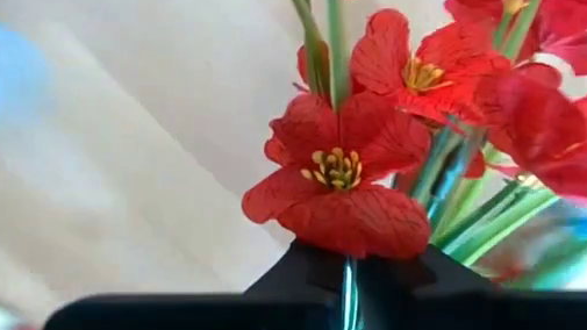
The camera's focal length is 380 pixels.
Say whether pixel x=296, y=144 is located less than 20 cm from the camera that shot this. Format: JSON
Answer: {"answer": true}
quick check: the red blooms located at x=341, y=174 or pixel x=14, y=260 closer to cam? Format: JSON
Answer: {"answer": "red blooms located at x=341, y=174"}
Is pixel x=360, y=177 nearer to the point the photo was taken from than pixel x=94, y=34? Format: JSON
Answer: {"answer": true}
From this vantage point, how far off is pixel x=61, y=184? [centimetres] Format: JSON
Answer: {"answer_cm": 26.1}
